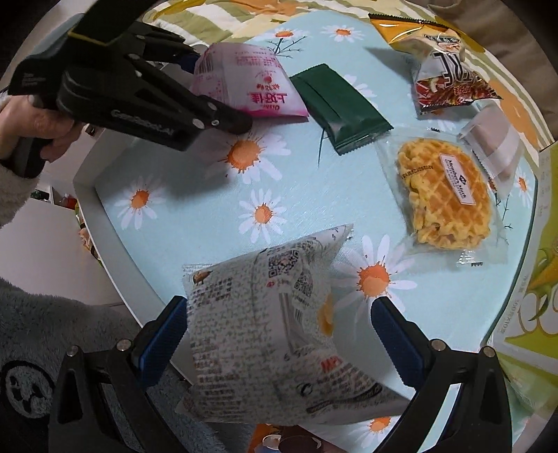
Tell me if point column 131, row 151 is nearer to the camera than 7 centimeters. No.
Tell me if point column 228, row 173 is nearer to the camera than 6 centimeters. No.
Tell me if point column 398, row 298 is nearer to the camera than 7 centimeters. No.
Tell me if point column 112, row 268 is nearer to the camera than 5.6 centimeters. No.
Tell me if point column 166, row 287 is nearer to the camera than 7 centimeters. No.
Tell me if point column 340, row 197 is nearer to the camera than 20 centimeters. Yes.
